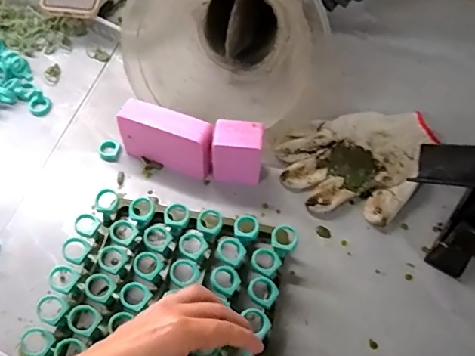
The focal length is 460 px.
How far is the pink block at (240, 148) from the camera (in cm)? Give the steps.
Opposite edges: (237, 120), (237, 184)
Physical size ≈ 7.2 cm
Apparent size = 184 − 120 = 64 px
Distance from the camera = focal length × physical size / apparent size = 460 × 7.2 / 64 = 51.8 cm
